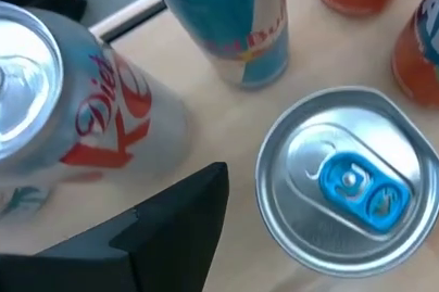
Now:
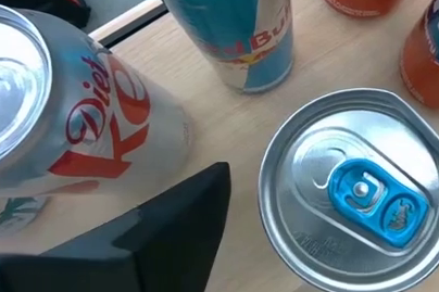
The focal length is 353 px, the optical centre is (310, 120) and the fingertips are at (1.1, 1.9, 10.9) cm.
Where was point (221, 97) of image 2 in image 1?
[219, 91]
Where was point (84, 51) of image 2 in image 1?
[91, 49]
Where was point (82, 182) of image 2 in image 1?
[87, 173]
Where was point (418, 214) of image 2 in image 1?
[401, 202]
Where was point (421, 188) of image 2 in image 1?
[403, 178]
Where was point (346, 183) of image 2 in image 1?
[335, 173]
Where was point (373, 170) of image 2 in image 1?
[360, 162]
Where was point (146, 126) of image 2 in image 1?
[148, 119]
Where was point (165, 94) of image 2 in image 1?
[166, 89]
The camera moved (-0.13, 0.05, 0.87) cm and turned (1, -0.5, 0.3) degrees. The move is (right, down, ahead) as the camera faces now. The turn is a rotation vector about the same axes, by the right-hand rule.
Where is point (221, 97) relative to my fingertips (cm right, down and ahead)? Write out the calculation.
Match in image 1: (219, 91)
Lens distortion: small
Without the rotation = (219, 91) rotated by (-1, 0.5, -0.3) degrees = (222, 98)
Shift in x = 222 - 221 = 1 px, too small to triangulate
Depth by eye ≈ 22.8 cm
Right of the camera = (x - centre x) × depth / focal length = (221 - 310) × 22.8 / 353 = -5.7 cm
Down from the camera = (y - centre y) × depth / focal length = (97 - 120) × 22.8 / 353 = -1.5 cm
From the fingertips = (right, down, depth) - fingertips = (-5.7, -1.5, 22.8) - (1.1, 1.9, 10.9) = (-6.8, -3.4, 11.9) cm
Between the fingers? no
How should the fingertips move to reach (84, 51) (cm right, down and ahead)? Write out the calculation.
Match in image 1: (91, 49)
Lens distortion: small
Without the rotation = (91, 49) rotated by (-1, 0.5, -0.3) degrees = (96, 57)
Shift in x = 96 - 84 = 12 px
Pixels from centre = 96 - 310 = -214 px
Depth = (focal length × move right - pixels from centre × move ahead) / shift = (353 × (-0.13) - (-214) × 0.87) / 12 = (-45.89 - (-186.18)) / 12 = 140.29 / 12 = 11.7 cm
Right of the camera = (x - centre x) × depth / focal length = (84 - 310) × 11.7 / 353 = -7.5 cm
Down from the camera = (y - centre y) × depth / focal length = (51 - 120) × 11.7 / 353 = -2.3 cm
From the fingertips = (right, down, depth) - fingertips = (-7.5, -2.3, 11.7) - (1.1, 1.9, 10.9) = (-8.6, -4.2, 0.8) cm
Between the fingers? no
